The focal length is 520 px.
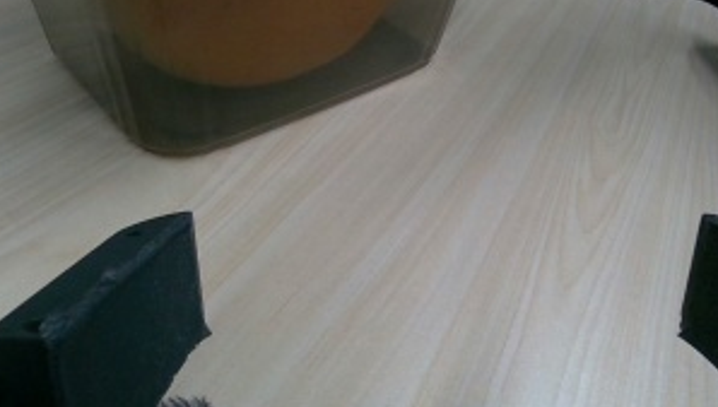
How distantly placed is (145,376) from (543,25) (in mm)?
399

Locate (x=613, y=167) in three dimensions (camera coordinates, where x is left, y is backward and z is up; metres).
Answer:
(-0.142, -0.282, 0.020)

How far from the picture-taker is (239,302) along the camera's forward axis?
7.76 inches

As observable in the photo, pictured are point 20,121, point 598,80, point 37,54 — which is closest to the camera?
point 20,121

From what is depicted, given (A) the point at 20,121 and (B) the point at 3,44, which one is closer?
(A) the point at 20,121

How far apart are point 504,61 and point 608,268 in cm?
17.3

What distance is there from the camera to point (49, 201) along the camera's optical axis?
220mm

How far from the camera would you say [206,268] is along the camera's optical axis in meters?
0.206

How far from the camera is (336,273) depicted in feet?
0.693

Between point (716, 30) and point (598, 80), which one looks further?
point (716, 30)

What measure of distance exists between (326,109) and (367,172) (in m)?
0.052

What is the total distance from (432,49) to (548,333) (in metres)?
0.190

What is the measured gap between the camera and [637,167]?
285 millimetres

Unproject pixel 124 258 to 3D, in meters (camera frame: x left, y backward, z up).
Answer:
(0.031, -0.071, -0.007)

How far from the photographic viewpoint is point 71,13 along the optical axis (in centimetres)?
21.5

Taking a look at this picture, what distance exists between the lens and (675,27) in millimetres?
427

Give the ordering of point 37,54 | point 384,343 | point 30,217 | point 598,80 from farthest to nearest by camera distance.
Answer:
point 598,80
point 37,54
point 30,217
point 384,343

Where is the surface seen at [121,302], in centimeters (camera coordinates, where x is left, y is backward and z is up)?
(2.9, -6.7, -1.2)

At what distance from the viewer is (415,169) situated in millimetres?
261

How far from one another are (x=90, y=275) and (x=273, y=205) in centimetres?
16.5

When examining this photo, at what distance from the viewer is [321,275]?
21.0cm

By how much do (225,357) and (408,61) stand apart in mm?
202
